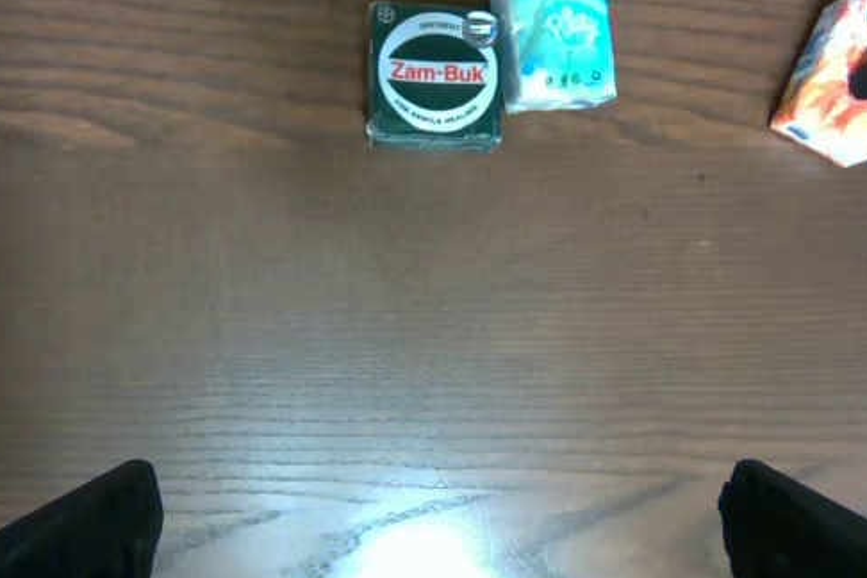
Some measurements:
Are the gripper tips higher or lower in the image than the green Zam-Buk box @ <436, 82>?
lower
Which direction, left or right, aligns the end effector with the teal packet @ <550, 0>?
right
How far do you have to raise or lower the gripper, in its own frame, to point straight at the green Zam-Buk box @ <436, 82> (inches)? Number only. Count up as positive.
1.6
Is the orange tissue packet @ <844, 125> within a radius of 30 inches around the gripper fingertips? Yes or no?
yes
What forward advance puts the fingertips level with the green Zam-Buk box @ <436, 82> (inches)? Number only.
8.4
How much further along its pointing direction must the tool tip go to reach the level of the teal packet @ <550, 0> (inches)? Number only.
9.0
